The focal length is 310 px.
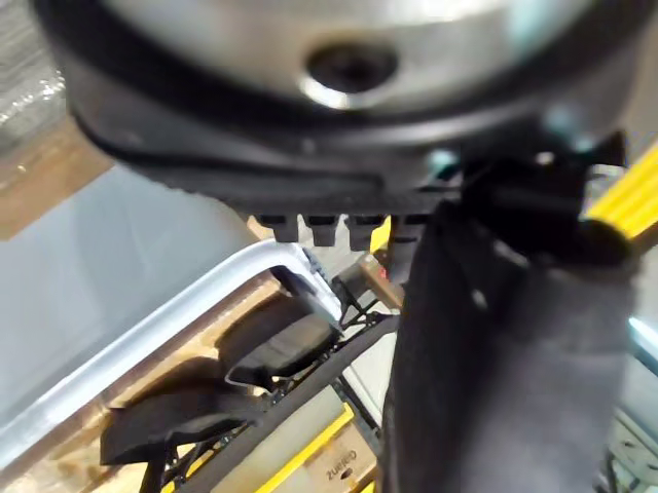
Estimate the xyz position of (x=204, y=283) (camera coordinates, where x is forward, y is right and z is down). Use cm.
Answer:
(31.9, -14.4, 2.0)

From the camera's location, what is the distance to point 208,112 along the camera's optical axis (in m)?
0.050

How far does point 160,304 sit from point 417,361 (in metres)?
0.326

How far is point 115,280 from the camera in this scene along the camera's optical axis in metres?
0.355

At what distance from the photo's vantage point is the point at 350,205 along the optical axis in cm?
7.5

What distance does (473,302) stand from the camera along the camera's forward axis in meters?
0.048

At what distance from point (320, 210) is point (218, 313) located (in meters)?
0.310

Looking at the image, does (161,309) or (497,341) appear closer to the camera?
(497,341)

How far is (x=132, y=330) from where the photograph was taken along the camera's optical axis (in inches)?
12.35

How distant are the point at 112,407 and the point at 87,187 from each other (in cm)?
30.2

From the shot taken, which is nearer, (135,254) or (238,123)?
(238,123)

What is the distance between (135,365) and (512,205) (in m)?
0.388

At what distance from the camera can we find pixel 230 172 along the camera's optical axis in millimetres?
59

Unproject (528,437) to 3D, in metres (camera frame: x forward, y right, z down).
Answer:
(0.047, 0.028, 0.026)

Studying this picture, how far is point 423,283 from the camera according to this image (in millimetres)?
59

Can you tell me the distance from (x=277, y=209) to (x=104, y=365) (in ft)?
1.132

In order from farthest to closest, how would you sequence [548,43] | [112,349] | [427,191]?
[112,349] → [427,191] → [548,43]

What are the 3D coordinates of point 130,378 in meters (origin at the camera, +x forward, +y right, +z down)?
(0.340, -0.235, 0.125)

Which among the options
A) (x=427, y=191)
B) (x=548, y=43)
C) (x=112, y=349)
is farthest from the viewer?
(x=112, y=349)

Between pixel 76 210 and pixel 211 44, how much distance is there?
20.42 inches

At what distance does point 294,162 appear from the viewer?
56mm

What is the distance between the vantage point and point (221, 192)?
68 mm

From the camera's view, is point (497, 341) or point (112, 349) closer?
point (497, 341)
